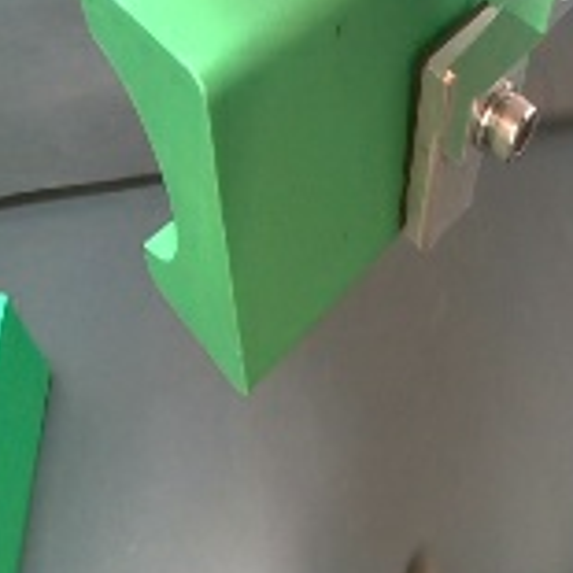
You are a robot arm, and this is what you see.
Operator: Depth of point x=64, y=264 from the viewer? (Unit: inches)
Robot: It's roughly 13.4 in from the lens.
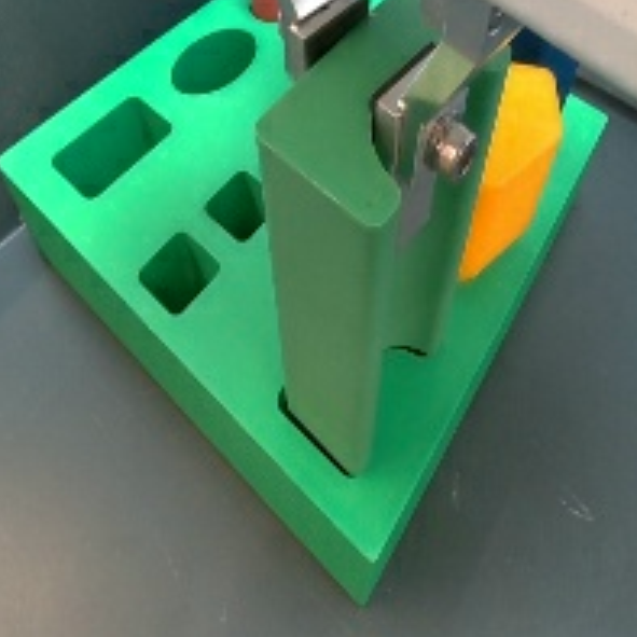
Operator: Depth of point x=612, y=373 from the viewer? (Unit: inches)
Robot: It's roughly 10.1 in from the lens.
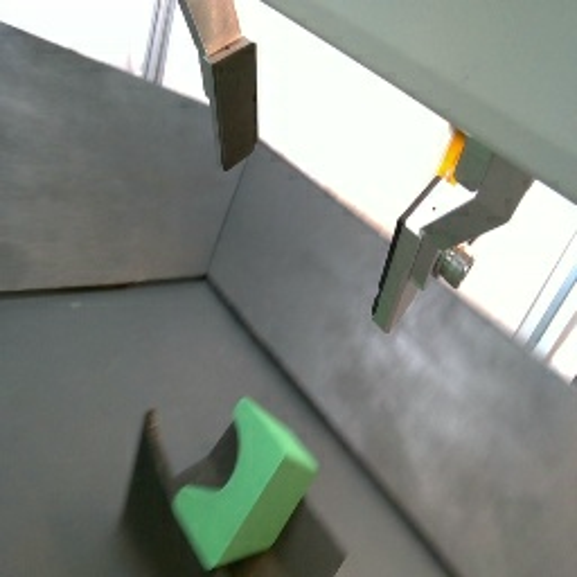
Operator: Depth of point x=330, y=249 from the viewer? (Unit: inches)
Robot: It's roughly 19.4 in from the lens.
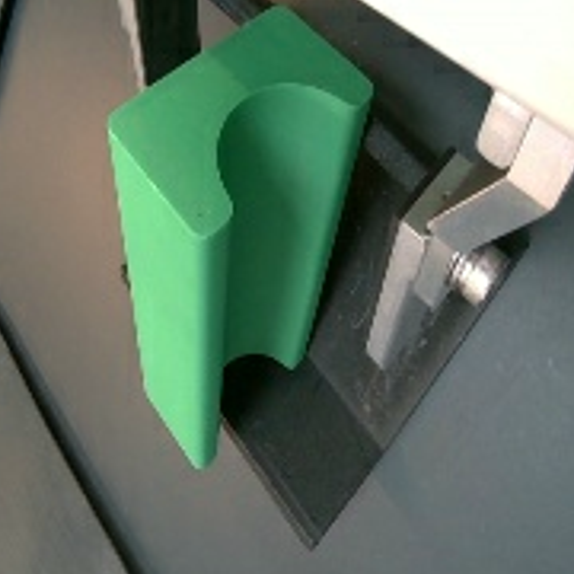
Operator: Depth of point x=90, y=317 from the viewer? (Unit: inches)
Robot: It's roughly 11.1 in from the lens.
